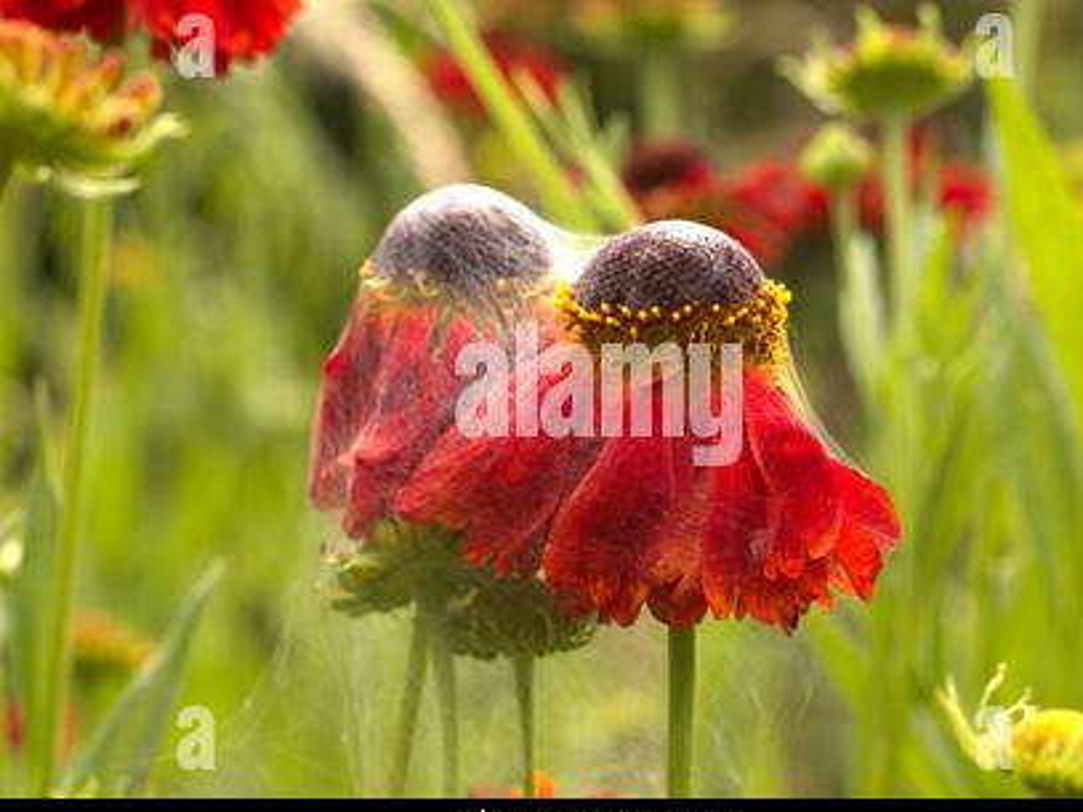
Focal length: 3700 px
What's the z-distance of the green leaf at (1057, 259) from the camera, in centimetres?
approximately 49.6 cm
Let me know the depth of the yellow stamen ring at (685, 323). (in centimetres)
approximately 33.1 cm
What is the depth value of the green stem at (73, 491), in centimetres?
approximately 40.4 cm
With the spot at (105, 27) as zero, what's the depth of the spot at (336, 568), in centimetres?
approximately -5.4 cm
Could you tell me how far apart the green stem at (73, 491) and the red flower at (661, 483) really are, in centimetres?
approximately 10.0 cm
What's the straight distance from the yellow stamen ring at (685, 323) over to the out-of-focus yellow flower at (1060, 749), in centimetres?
approximately 6.3 cm
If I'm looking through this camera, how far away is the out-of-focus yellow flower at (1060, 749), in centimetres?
approximately 36.1 cm
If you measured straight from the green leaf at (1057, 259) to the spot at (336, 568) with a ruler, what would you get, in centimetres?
approximately 17.7 cm
